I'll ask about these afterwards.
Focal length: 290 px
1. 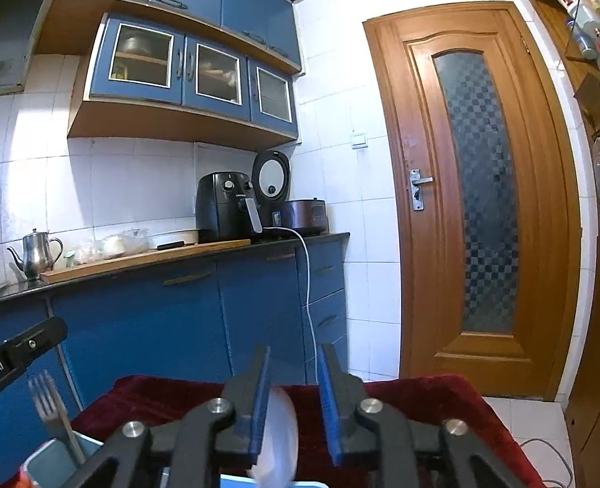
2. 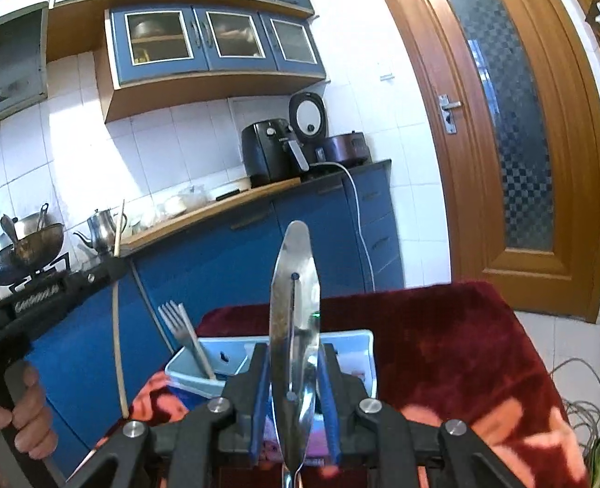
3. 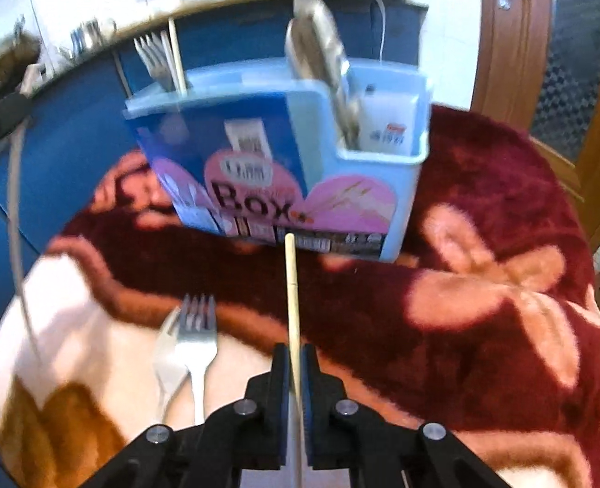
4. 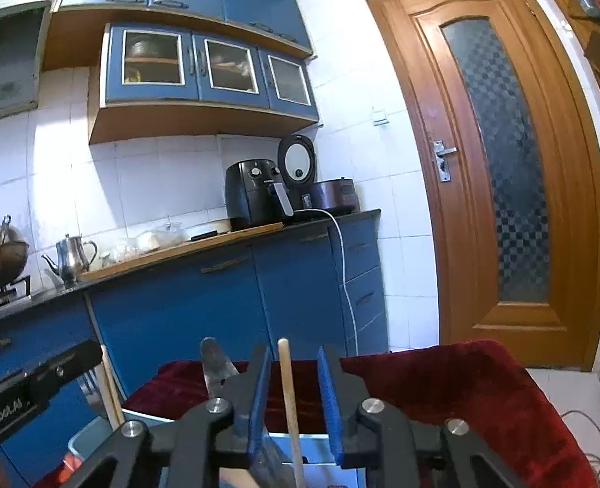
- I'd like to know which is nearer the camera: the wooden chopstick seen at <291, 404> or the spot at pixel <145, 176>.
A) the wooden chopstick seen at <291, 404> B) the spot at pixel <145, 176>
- A
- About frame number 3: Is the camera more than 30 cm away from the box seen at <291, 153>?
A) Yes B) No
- B
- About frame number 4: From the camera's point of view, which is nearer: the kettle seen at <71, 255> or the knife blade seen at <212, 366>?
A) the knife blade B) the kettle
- A
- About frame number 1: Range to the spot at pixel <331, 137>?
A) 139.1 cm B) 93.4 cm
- A
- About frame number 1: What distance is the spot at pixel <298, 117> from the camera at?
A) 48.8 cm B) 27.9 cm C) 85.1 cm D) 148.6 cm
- D
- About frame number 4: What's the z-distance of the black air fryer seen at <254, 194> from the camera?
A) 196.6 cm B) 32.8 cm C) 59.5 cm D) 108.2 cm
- D
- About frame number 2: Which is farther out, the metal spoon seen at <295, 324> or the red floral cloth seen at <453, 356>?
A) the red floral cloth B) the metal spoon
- A
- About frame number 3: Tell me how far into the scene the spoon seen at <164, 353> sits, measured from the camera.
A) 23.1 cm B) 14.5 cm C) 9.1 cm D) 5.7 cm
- B
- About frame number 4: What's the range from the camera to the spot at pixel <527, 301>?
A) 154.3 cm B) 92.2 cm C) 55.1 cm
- B
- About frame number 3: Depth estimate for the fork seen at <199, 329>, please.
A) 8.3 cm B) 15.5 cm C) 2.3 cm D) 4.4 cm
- B
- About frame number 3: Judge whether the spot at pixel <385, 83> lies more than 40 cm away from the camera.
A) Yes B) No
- B
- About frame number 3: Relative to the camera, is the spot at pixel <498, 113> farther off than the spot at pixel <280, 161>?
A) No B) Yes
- B
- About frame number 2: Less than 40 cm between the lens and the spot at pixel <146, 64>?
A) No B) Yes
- A
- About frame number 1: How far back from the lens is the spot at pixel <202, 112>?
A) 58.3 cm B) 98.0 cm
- B
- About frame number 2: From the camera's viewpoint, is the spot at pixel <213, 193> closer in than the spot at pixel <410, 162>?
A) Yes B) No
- A
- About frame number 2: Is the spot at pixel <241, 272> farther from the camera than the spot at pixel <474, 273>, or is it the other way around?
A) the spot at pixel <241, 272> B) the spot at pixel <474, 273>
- B
